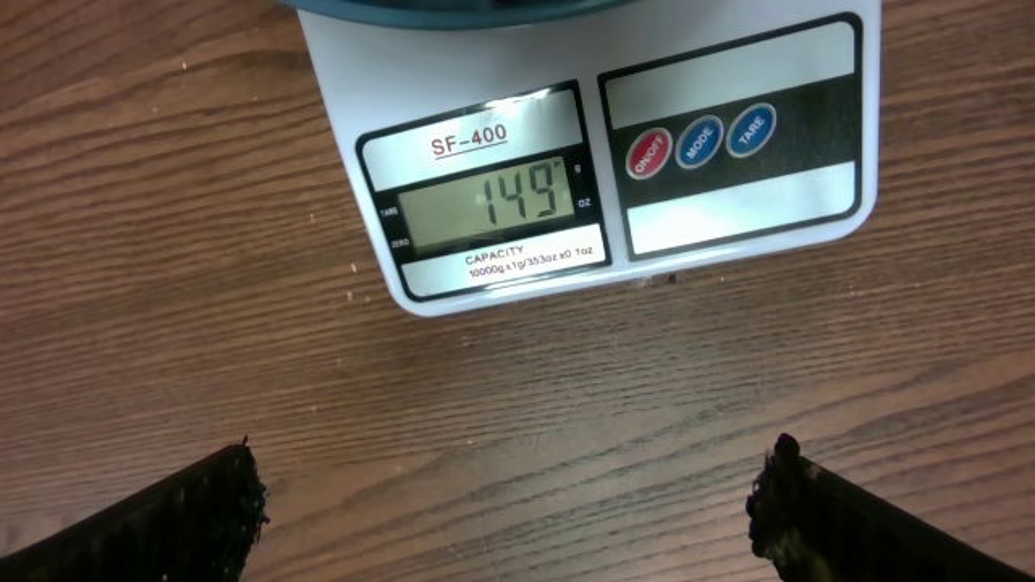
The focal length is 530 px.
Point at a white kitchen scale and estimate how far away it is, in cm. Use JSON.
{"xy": [484, 97], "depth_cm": 14.9}
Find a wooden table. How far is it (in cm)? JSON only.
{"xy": [162, 243], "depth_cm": 19.6}
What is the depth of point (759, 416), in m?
0.191
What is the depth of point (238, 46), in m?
0.173
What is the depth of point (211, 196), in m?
0.189
